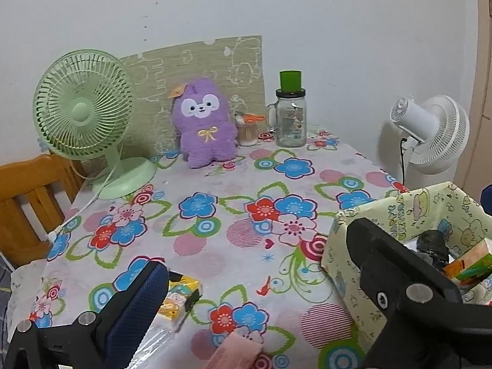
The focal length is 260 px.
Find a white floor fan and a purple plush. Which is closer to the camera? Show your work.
White floor fan: at (434, 126), depth ≈ 73.0 cm
Purple plush: at (200, 116), depth ≈ 56.9 cm
Depths: 56.9 < 73.0
Closer to the camera: purple plush
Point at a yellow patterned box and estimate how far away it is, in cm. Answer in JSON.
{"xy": [444, 207], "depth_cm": 32.0}
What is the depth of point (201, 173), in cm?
57.2
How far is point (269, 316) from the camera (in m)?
0.276
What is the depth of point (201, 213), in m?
0.447
